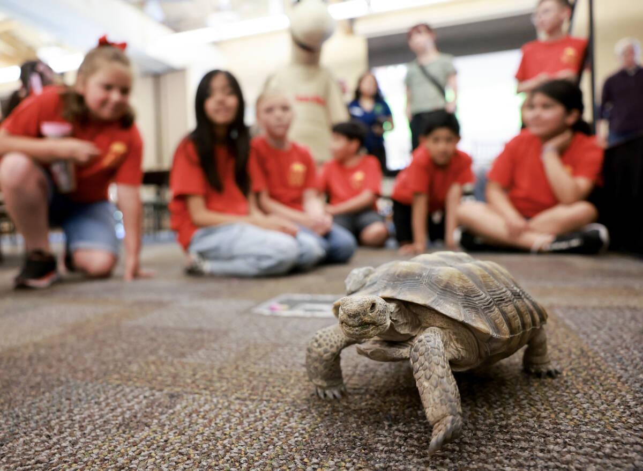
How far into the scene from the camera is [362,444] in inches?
18.2

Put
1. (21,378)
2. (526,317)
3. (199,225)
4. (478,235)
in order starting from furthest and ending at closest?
(478,235) → (199,225) → (21,378) → (526,317)

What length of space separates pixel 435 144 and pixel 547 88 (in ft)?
1.98

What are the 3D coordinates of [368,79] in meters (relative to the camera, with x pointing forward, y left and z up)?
(3.66, -0.41, 1.37)

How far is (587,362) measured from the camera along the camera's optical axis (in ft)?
2.22

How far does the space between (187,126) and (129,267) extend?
6265 mm

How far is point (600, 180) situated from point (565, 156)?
0.92ft

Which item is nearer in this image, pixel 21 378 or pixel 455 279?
pixel 455 279

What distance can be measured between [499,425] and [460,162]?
2.27m

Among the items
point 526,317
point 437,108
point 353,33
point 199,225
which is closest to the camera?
point 526,317

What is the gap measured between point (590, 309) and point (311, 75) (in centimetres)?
223

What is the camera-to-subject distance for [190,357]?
78 centimetres

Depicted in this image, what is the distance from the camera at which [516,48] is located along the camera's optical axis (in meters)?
6.04

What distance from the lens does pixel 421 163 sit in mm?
2471

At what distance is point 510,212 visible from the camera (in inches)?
91.6

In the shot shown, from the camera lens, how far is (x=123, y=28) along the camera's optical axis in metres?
6.05

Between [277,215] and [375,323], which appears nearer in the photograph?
[375,323]

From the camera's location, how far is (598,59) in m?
3.17

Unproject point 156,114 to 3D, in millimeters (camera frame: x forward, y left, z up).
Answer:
(7562, 2979, 2184)

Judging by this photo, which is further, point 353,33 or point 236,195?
point 353,33

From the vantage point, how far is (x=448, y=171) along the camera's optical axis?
258 cm

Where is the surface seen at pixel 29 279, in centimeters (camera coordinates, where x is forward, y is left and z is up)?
(159, 111, -17)

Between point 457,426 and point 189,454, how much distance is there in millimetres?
288
